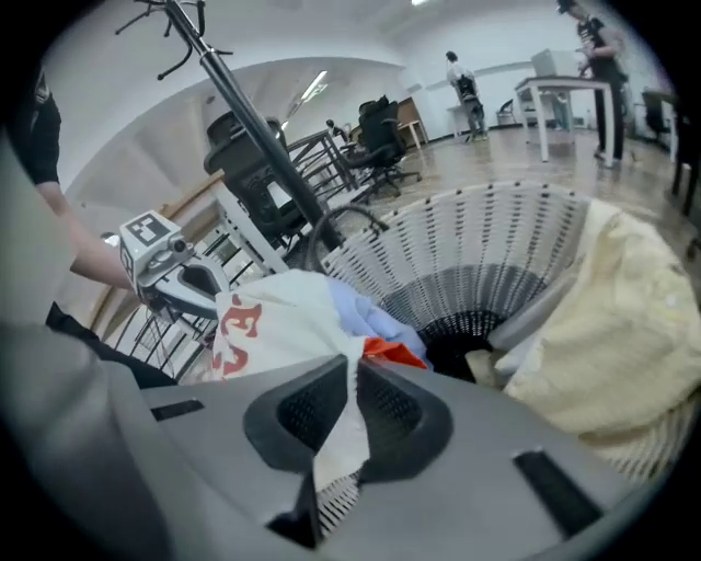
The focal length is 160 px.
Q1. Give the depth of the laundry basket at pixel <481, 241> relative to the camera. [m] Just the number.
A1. 0.23

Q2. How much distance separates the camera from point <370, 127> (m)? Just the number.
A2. 1.52

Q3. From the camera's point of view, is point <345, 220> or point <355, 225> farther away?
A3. point <345, 220>

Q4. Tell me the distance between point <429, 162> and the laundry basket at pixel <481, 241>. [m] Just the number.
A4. 2.50

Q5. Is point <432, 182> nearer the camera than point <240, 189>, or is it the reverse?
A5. point <240, 189>

